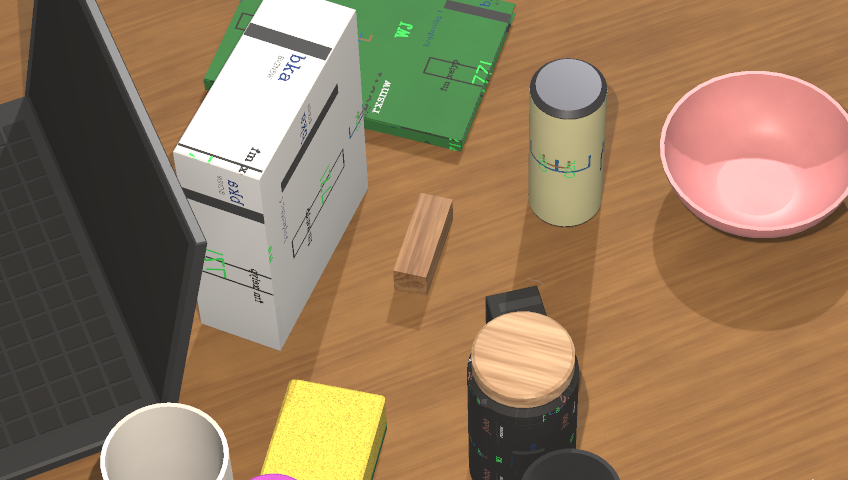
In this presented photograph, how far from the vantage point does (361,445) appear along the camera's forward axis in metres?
1.783

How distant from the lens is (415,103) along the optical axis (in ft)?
6.506

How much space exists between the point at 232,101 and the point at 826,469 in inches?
18.46

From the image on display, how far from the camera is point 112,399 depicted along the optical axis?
1841 mm

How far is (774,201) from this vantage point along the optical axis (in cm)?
193.4

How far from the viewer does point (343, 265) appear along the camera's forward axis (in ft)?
6.284

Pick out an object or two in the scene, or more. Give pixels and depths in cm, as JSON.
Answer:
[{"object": "jar", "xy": [520, 394], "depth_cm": 168.1}, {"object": "can", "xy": [566, 141], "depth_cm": 184.3}]

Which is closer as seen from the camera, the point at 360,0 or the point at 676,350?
the point at 676,350

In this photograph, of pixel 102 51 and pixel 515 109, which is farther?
pixel 515 109

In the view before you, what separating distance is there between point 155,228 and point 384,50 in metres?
0.322

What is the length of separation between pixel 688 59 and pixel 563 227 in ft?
0.598

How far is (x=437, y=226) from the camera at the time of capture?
1904 millimetres

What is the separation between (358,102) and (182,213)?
0.209 m

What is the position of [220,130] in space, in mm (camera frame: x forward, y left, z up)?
(1734, 131, 71)

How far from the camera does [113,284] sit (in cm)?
187.8

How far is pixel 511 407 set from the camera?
1.694 m

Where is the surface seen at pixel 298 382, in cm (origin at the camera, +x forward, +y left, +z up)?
(181.3, 8.5, -9.6)
